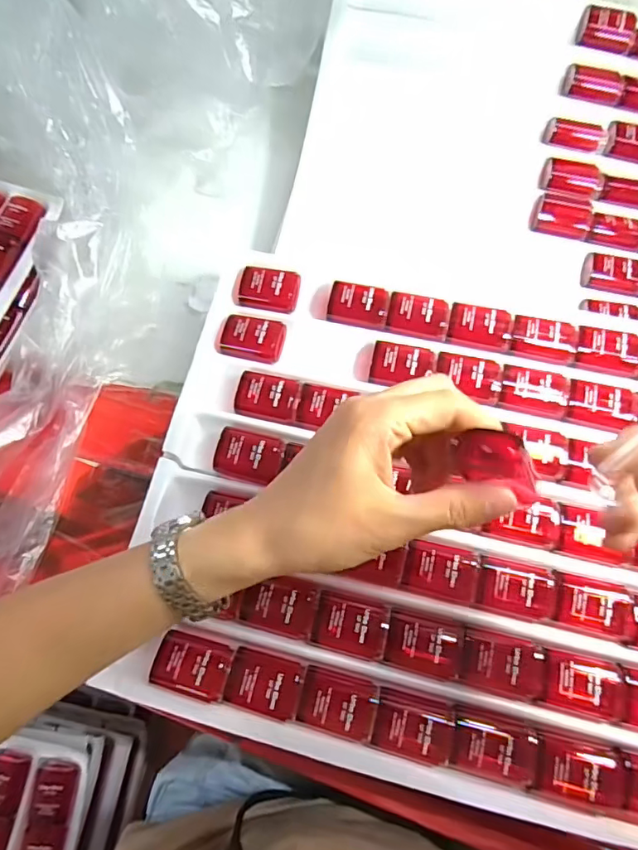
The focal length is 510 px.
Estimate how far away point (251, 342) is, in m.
0.353
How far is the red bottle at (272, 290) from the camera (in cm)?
37.4
